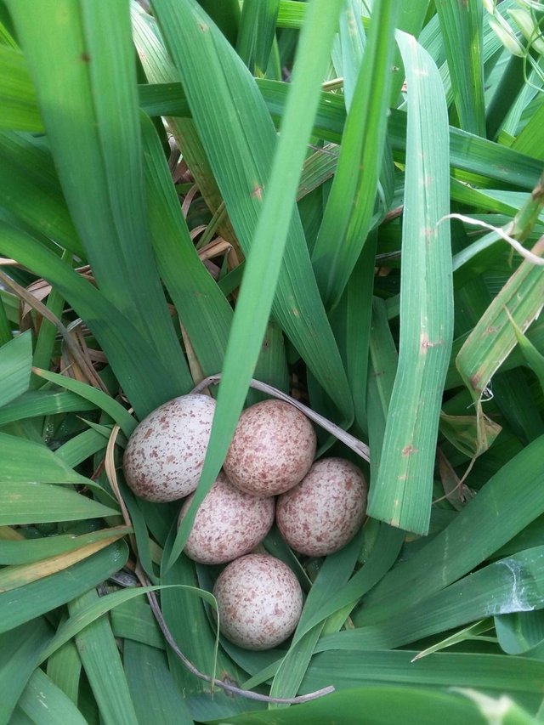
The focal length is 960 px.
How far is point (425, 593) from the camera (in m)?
0.245
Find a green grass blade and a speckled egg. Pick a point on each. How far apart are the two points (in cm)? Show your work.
Green grass blade: at (419, 305), depth ≈ 22.3 cm
Speckled egg: at (169, 449), depth ≈ 26.1 cm
Difference in the image plane ≈ 7.2 cm
Depth difference = 26.1 - 22.3 = 3.8 cm
Straight-line distance = sqrt(difference in the image plane^2 + depth difference^2) = sqrt(7.2^2 + 3.8^2) = 8.1 cm
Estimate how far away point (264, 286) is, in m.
0.170
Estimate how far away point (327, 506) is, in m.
0.269
